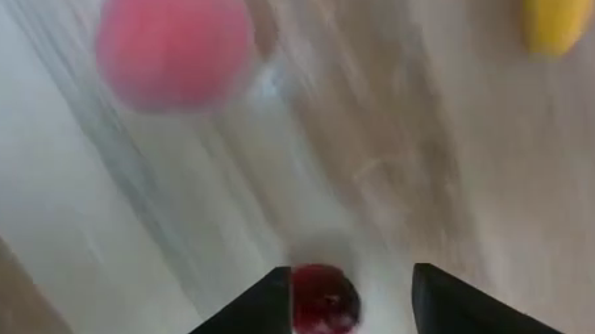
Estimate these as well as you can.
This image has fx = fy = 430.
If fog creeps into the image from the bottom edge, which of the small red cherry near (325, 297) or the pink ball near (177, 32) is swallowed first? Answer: the small red cherry
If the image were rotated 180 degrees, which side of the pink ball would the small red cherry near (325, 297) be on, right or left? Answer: left
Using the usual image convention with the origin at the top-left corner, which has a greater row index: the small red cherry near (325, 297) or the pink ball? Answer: the small red cherry
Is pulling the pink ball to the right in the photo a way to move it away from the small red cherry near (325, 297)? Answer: no
